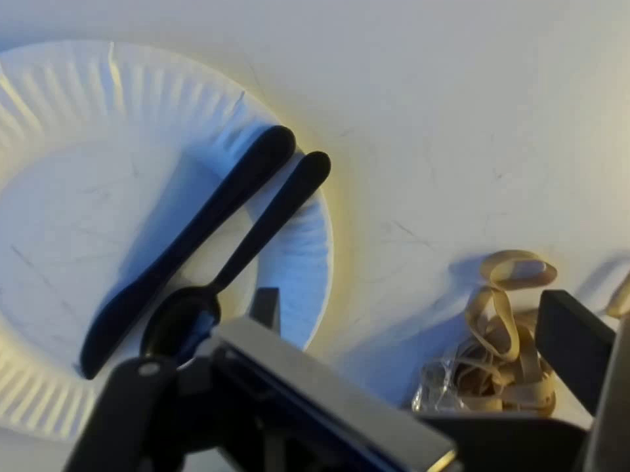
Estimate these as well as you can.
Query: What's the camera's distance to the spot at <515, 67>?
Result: 27.4 centimeters.
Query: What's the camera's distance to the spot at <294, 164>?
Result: 26.0 centimeters.
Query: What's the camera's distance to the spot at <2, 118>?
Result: 21.8 centimeters.
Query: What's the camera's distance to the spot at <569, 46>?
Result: 27.7 centimeters.
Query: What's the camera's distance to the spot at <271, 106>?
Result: 25.3 centimeters.
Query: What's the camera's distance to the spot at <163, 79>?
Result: 23.2 centimeters.
